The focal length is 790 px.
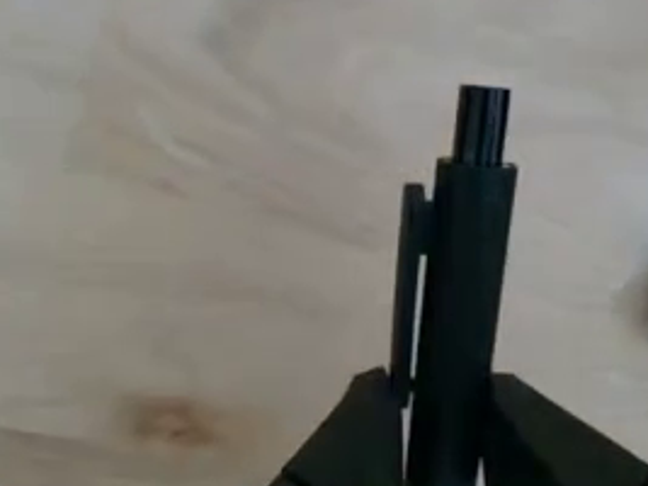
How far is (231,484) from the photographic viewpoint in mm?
151

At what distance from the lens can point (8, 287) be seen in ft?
0.451

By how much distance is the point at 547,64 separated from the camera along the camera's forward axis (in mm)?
152

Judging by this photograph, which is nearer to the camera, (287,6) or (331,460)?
(331,460)

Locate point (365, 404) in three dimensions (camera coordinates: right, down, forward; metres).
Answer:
(0.005, 0.019, 0.094)

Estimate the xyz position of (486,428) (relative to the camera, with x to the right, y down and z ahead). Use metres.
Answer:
(0.020, 0.023, 0.097)

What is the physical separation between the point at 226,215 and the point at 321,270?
0.021 meters

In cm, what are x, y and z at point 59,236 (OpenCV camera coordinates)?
(-4.5, -0.1, 13.8)

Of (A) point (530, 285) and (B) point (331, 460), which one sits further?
(A) point (530, 285)

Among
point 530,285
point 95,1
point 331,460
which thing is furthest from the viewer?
point 530,285

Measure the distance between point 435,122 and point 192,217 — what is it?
0.049 meters

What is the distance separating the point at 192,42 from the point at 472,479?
8.6 centimetres

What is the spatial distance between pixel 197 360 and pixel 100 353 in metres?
0.017

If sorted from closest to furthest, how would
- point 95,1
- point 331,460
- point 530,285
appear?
point 331,460
point 95,1
point 530,285

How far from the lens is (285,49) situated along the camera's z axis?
14.2cm

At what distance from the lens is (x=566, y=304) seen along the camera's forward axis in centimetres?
16.0

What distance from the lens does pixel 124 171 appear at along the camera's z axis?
5.47 inches

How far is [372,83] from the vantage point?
0.146 metres

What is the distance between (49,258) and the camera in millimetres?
138

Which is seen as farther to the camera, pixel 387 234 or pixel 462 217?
pixel 387 234

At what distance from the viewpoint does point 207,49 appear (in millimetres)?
139

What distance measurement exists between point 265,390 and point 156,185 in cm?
4.3

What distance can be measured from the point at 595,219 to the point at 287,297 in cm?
6.5
